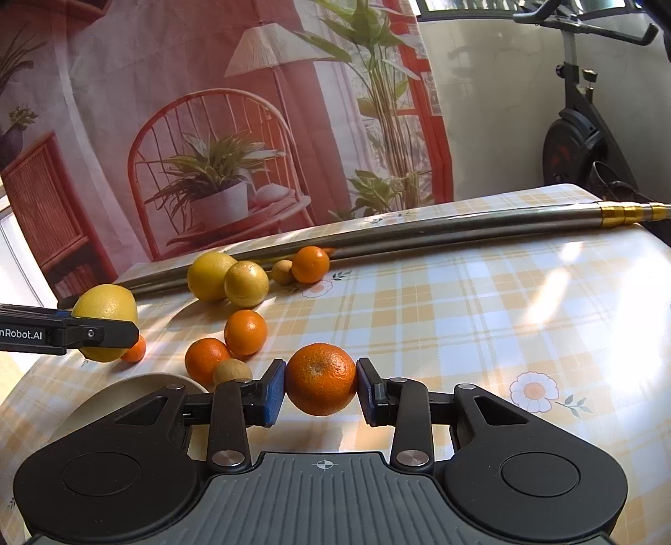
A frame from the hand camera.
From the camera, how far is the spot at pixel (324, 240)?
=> 32.5 cm
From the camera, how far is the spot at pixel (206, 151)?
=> 61.9 cm
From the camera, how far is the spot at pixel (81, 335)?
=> 13.9 cm
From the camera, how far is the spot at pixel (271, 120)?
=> 64.4 cm
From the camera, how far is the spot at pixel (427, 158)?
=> 82.5 cm
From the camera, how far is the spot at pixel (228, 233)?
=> 71.5 cm
